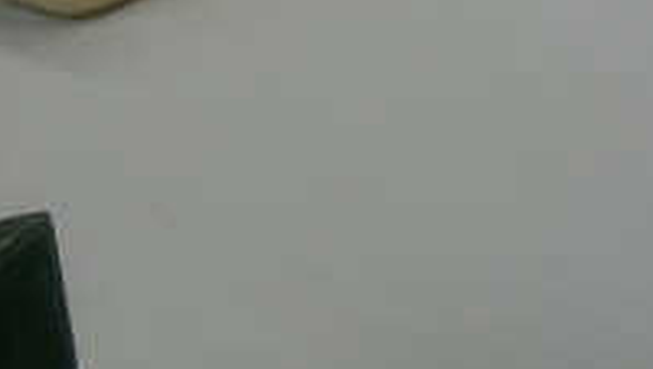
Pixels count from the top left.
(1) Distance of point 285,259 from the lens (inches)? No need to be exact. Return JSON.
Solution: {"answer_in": 8}
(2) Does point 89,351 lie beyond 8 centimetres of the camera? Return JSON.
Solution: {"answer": true}
